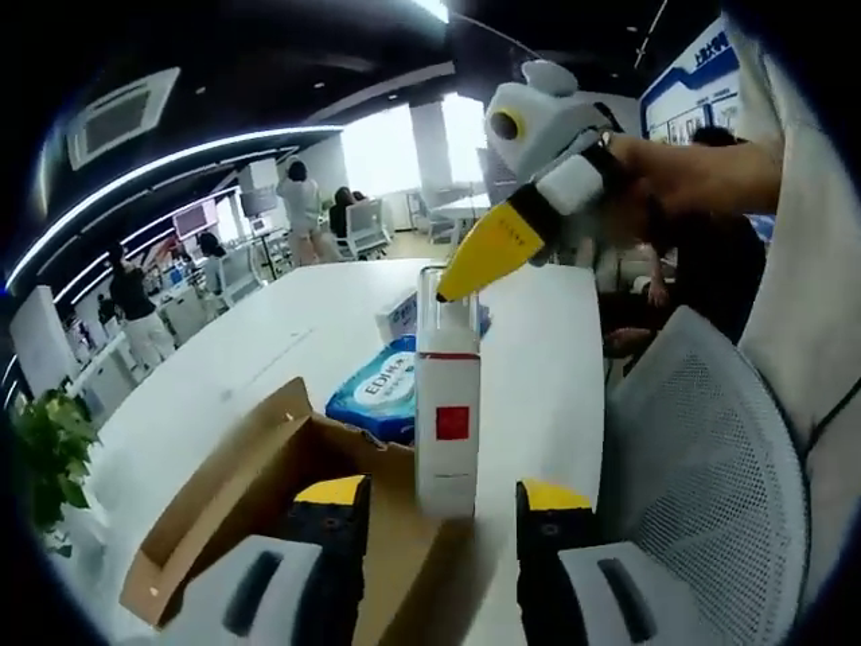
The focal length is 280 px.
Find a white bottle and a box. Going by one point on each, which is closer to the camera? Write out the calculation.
White bottle: at (447, 330), depth ≈ 12.2 cm
Box: at (285, 447), depth ≈ 20.8 cm
Compare the depths: 12.2 < 20.8
Closer: white bottle
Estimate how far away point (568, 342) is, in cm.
42.2
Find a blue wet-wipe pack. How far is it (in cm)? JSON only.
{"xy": [374, 400], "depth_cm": 31.8}
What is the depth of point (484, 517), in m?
0.224
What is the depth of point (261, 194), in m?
2.592
